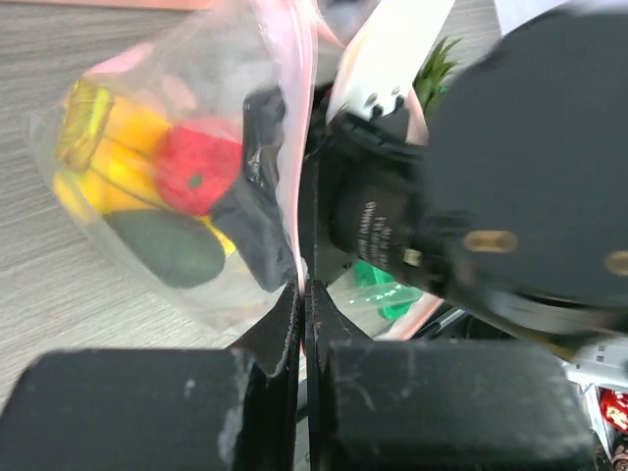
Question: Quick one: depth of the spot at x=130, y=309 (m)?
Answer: Looks like 0.353 m.

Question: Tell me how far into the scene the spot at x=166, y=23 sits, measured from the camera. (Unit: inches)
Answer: About 14.6 in.

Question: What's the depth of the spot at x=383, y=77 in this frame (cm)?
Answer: The spot at x=383, y=77 sits about 16.1 cm away.

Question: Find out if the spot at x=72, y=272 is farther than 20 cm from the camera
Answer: yes

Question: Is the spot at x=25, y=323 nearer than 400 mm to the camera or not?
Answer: yes

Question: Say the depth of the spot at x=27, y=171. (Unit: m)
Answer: Its depth is about 0.315 m.

